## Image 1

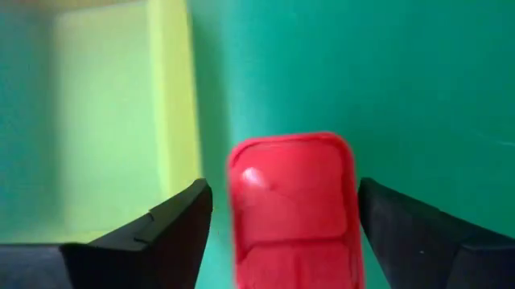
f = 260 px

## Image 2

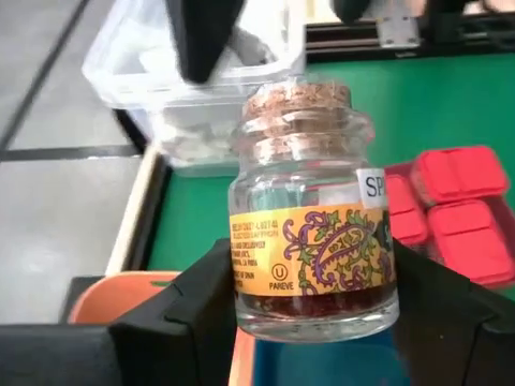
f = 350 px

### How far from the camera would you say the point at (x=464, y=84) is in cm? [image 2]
Roughly 47.1 cm from the viewpoint.

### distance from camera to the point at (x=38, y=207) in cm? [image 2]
Approximately 150.7 cm.

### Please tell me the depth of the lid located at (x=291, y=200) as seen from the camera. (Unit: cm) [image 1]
Close to 10.3 cm.

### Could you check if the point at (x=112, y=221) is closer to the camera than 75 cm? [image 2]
no

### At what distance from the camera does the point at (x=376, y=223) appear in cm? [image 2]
That's 7.9 cm.

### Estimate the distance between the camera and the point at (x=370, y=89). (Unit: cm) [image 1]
Somewhere near 18.9 cm.

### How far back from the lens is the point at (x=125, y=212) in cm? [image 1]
Looks like 20.0 cm.

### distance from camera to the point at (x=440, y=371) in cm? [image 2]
It's about 6.7 cm away.

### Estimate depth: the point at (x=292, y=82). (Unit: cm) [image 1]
I'd say 19.6 cm.

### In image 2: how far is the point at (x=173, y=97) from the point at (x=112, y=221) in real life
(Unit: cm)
My estimate is 120.8 cm.

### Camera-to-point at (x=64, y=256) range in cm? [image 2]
About 134.6 cm.

